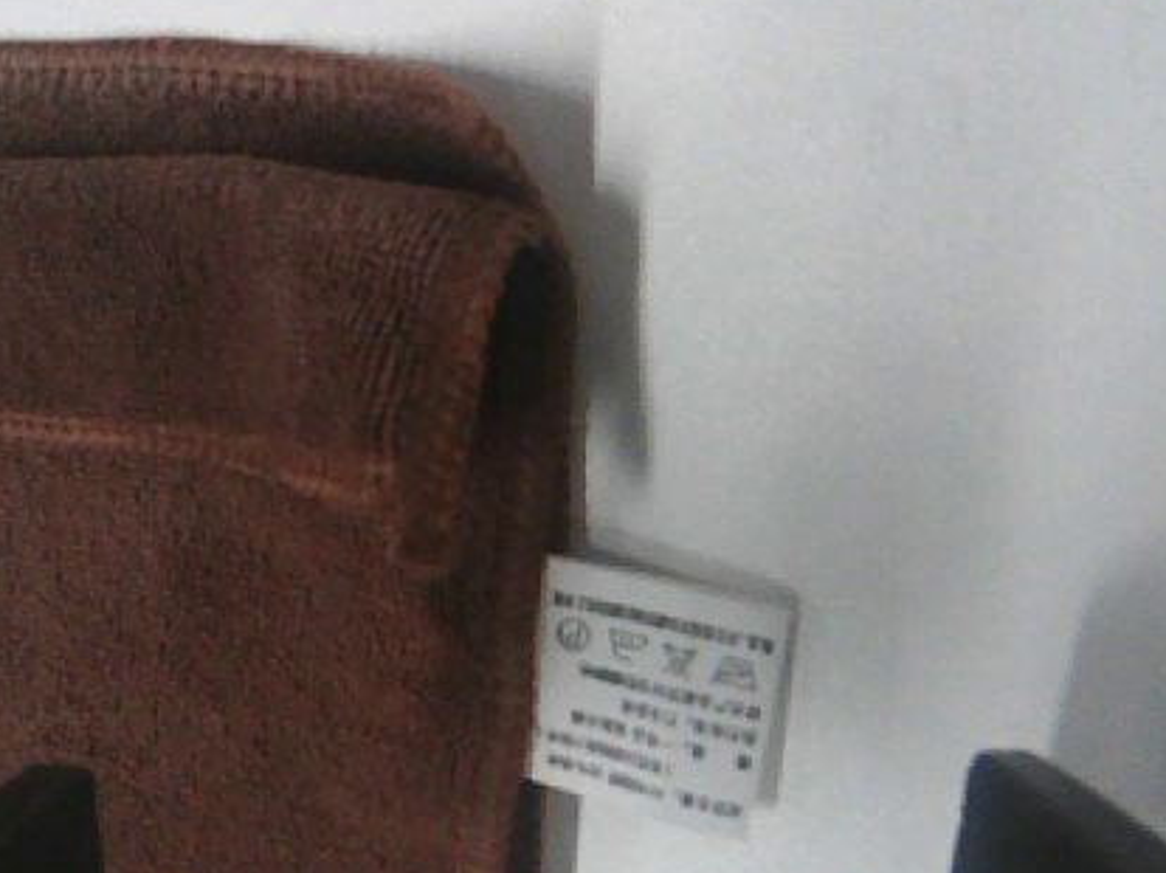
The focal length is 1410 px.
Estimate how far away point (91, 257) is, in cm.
14.8
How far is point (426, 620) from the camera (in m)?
0.14
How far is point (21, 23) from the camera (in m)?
0.16
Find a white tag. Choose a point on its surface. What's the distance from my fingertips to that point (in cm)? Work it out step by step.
Where the fingertips would meet: pixel (521, 864), depth ≈ 12.0 cm
White tag: pixel (660, 688), depth ≈ 13.7 cm
Ahead = object depth - fingertip depth = 13.7 - 12.0 = 1.7 cm
Right of the fingertips ≈ 1.4 cm
Down from the fingertips ≈ -1.3 cm
Distance = sqrt(ahead^2 + right^2 + down^2) = sqrt(1.7^2 + 1.4^2 + (-1.3)^2) = 2.6 cm
